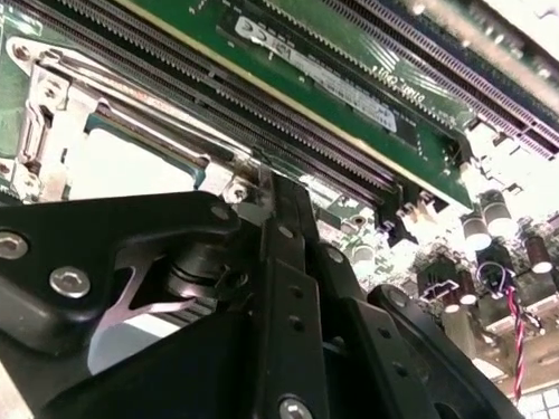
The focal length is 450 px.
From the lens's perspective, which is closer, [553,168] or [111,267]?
[111,267]

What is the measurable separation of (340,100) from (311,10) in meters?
0.027

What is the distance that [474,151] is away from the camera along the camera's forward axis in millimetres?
141

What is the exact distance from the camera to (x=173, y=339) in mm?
73

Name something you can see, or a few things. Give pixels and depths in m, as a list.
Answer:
- cpu [130,163]: 0.149 m

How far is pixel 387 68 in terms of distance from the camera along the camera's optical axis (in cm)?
12.6

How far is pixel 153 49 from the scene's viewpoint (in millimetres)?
125

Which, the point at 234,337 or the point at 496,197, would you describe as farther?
the point at 496,197

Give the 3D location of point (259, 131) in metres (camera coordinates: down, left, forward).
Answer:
(-0.024, 0.006, 0.139)

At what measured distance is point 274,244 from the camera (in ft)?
0.357

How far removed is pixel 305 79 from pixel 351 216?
7.1cm

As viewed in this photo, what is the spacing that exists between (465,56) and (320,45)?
0.121 feet

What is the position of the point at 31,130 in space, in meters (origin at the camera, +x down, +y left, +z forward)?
(-0.027, 0.085, 0.147)

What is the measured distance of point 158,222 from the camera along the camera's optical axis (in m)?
0.095

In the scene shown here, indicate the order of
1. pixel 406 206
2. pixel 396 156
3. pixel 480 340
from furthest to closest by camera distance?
pixel 480 340 → pixel 406 206 → pixel 396 156

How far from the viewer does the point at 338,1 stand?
0.105 metres

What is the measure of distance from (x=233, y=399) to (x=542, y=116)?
10.9cm

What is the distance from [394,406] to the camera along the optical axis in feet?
0.235
